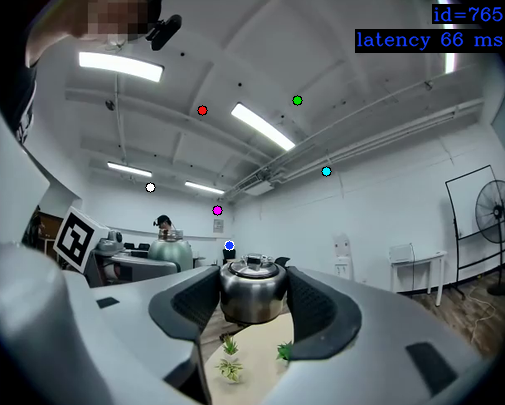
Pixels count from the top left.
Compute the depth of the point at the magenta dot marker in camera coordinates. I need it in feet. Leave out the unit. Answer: 16.8
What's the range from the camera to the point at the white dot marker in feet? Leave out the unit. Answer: 12.2
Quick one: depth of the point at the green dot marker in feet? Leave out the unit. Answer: 6.6
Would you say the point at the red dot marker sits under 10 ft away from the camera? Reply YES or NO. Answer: YES.
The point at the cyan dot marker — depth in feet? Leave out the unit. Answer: 8.9
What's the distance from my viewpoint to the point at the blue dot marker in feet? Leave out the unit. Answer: 16.6
